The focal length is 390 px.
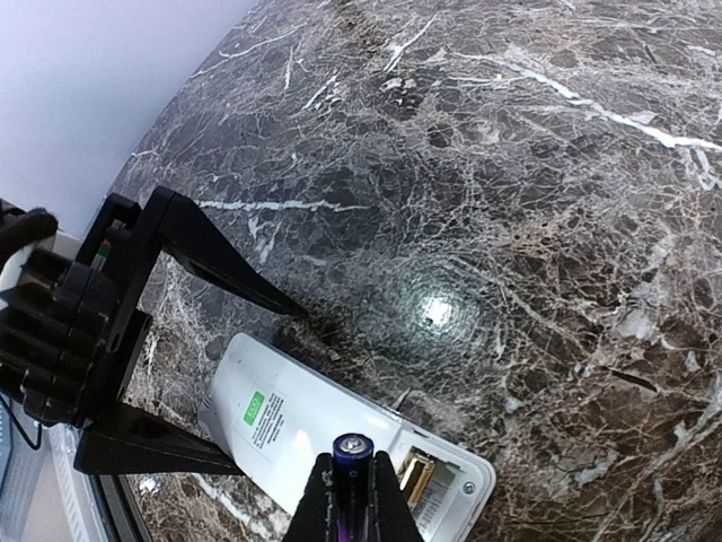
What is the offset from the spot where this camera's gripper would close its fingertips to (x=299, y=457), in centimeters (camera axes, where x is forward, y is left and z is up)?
(5.0, 2.1, -2.3)

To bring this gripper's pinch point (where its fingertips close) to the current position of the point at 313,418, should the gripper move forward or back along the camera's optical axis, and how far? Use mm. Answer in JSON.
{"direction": "forward", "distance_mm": 54}

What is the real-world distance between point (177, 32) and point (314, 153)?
531mm

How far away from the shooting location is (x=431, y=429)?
13.2 centimetres

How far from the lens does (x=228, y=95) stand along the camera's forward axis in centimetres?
39.4

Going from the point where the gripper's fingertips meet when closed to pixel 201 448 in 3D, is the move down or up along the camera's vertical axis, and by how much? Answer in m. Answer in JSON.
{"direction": "down", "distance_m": 0.028}

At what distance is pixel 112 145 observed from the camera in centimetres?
54.2

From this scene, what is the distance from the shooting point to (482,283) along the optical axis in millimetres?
145

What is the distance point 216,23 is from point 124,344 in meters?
0.651

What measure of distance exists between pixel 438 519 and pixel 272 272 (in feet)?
0.505

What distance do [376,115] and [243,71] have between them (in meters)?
0.270

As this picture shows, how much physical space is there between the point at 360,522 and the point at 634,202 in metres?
0.147

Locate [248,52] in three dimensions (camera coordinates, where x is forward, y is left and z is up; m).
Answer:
(0.437, 0.132, 0.285)

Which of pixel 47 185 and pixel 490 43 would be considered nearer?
pixel 490 43

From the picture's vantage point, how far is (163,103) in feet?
1.863

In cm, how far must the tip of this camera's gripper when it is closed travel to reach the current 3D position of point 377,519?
3.1

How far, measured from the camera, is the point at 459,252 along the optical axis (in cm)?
15.7

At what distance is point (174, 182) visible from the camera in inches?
14.49

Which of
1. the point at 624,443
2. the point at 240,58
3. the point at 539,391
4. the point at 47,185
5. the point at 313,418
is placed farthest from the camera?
the point at 47,185

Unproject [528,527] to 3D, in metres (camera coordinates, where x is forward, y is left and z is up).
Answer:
(0.098, -0.058, -0.083)

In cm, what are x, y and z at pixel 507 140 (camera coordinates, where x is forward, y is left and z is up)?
(16.6, -7.4, 6.2)

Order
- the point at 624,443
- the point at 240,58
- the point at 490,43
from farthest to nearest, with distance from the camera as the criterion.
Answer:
1. the point at 240,58
2. the point at 490,43
3. the point at 624,443

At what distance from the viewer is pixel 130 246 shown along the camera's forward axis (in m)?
0.136

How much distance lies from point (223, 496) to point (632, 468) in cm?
18.1

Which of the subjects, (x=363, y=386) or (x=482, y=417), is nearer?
(x=482, y=417)

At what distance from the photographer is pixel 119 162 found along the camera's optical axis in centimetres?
55.6

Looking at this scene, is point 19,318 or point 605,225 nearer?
point 19,318
